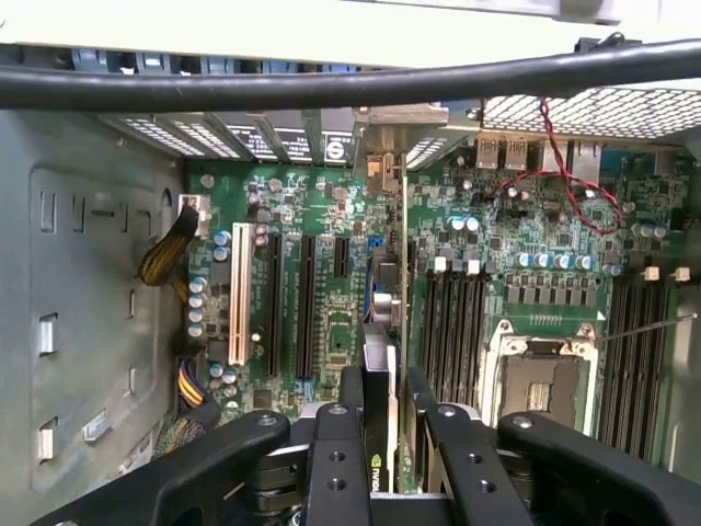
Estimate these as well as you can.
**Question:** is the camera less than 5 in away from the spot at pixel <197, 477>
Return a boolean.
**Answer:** true

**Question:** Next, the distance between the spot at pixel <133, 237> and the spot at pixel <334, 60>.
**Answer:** about 5.8 in

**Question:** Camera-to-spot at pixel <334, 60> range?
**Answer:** about 4.6 in

